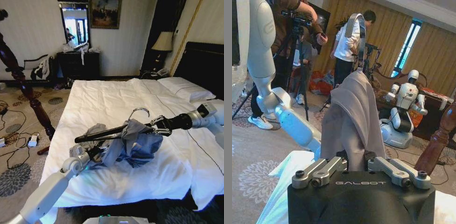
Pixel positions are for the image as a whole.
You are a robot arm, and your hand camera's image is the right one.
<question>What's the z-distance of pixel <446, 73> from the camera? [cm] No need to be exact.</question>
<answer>Maybe 489 cm.</answer>
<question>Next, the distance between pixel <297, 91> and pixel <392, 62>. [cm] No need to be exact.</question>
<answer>That's roughly 289 cm.</answer>
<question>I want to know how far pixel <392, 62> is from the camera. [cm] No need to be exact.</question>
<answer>That's 491 cm.</answer>
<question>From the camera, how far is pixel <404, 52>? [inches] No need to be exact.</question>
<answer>Roughly 192 in from the viewpoint.</answer>
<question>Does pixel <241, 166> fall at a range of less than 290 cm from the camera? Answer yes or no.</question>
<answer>yes</answer>
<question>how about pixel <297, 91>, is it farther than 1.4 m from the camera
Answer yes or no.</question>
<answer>yes</answer>
